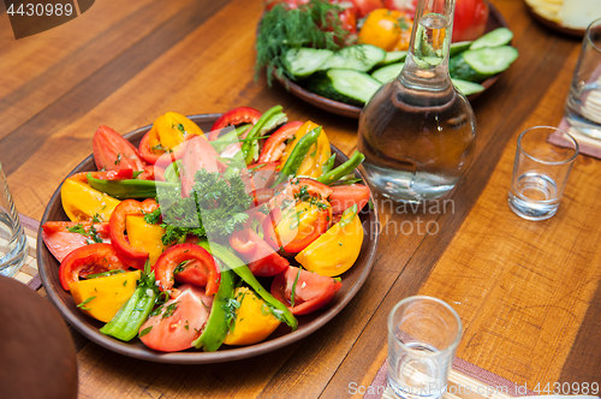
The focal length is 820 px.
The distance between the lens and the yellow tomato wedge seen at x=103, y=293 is 61cm.
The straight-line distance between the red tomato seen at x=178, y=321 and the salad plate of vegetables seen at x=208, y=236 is 8cm.
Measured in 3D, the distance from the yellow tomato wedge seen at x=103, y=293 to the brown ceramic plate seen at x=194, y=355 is 9cm.
